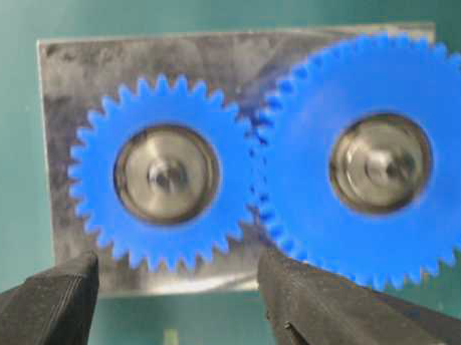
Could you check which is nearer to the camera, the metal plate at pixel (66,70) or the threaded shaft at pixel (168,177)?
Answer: threaded shaft
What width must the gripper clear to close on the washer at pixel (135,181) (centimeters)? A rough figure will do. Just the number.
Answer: 3
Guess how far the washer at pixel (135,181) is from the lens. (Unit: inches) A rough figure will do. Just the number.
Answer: 8
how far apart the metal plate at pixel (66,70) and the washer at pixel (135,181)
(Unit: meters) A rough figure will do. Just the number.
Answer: 0.06
